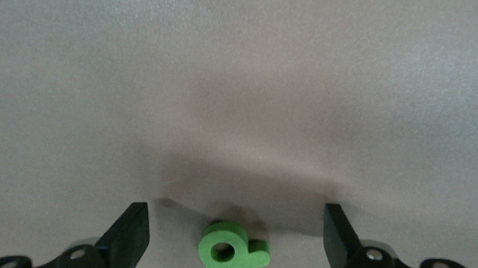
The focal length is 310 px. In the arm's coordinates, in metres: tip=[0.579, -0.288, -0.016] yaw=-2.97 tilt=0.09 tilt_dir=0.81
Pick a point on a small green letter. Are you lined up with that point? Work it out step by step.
Small green letter: pixel (234, 249)
Spot straight below the gripper: (236, 222)
Error right in the picture: about 0.000 m
Error up in the picture: about -0.008 m
Picture right, in the arm's axes = (cos(yaw), sin(yaw)) = (cos(-2.97), sin(-2.97)) = (-0.985, -0.171)
Picture up, in the arm's axes = (-sin(yaw), cos(yaw)) = (0.171, -0.985)
Move = error right * picture right + error up * picture up = 0.000 * (-0.985, -0.171) + (-0.008) * (0.171, -0.985) = (-0.001, 0.008) m
Target = tip + move = (0.579, -0.288) + (-0.001, 0.008) = (0.578, -0.280) m
Distance to move = sqrt((-0.001)^2 + 0.008^2) = 0.008 m
Lined up (within 0.02 m)? 0.008 < 0.02, so yes
